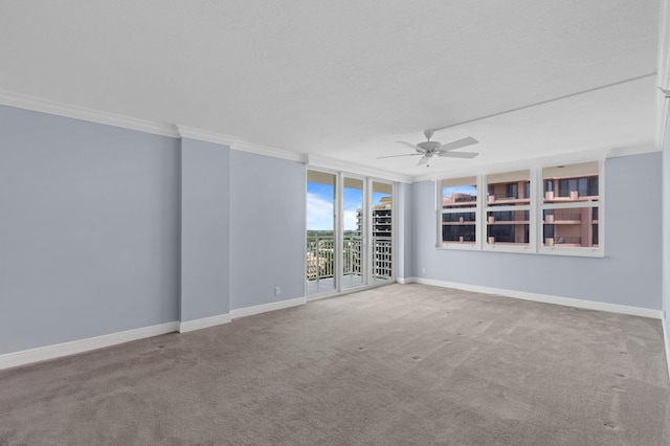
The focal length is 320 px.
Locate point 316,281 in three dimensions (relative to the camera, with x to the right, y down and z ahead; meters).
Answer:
(-0.36, 1.15, 6.35)

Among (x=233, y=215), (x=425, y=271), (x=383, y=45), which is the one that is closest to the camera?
(x=383, y=45)

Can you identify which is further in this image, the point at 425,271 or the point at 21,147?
the point at 425,271

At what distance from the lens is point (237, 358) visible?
3143 millimetres

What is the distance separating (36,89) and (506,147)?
556 centimetres

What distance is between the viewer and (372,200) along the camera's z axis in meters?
6.74

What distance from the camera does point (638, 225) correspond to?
15.2 ft

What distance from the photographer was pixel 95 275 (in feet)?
11.2

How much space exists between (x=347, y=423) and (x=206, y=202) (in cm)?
314

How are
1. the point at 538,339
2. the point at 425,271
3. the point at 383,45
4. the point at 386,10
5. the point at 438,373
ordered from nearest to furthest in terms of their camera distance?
the point at 386,10 → the point at 383,45 → the point at 438,373 → the point at 538,339 → the point at 425,271

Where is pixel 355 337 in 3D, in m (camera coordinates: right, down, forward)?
(0.24, 1.34, 3.74)

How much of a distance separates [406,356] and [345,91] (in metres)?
2.60

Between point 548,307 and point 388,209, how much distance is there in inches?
137

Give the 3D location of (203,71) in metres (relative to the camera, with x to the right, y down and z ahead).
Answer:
(-1.03, -1.19, 2.52)

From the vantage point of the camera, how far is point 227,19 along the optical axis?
188 cm

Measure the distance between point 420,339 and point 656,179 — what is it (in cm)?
412

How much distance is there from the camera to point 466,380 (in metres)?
2.69

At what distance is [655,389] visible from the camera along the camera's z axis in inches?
98.8

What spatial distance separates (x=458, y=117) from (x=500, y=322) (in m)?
2.75

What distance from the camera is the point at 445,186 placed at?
6.97 meters

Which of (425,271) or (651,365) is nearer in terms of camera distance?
(651,365)

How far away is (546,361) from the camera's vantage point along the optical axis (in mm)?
3066

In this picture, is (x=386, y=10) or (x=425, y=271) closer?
(x=386, y=10)
